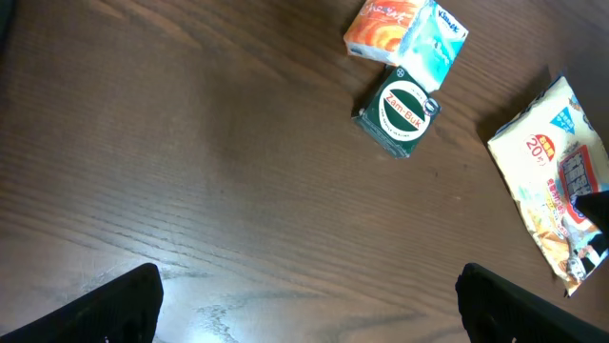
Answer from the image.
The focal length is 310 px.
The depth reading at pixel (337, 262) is 0.295m.
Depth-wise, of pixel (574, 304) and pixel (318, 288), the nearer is pixel (318, 288).
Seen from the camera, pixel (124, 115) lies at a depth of 0.245m.
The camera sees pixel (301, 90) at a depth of 0.284m.
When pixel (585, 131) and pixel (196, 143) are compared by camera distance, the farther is pixel (585, 131).
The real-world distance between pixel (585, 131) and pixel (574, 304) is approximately 0.216m.
